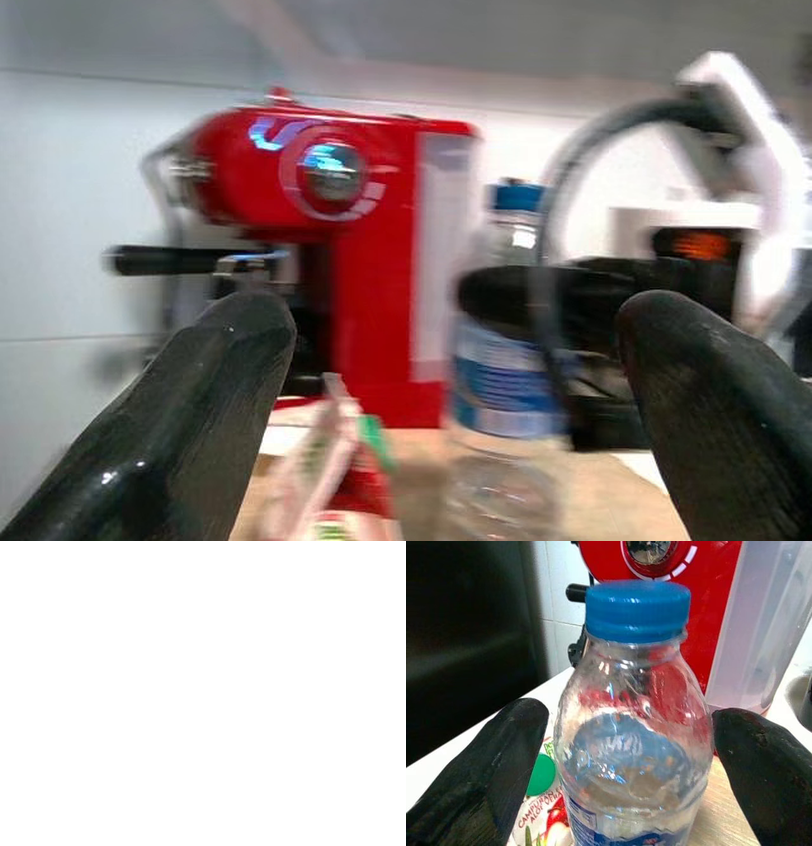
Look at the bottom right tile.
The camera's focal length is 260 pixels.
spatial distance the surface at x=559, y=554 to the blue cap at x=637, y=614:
482 mm
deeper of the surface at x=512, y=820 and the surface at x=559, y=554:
the surface at x=559, y=554
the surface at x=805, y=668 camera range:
439 mm
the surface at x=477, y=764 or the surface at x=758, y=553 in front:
the surface at x=477, y=764
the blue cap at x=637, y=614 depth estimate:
69 mm
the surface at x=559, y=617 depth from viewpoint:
538 mm
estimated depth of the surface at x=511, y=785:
70 mm
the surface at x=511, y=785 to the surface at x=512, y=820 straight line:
12 mm
